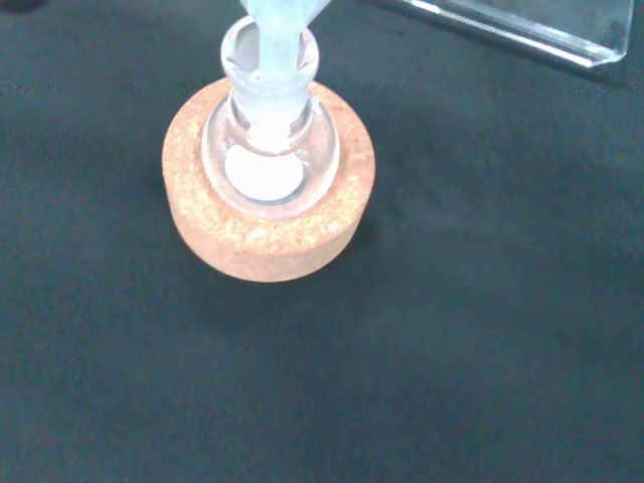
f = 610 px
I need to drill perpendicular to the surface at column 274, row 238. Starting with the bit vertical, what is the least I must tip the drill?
1 degree
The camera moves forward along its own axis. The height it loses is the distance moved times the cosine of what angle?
25 degrees
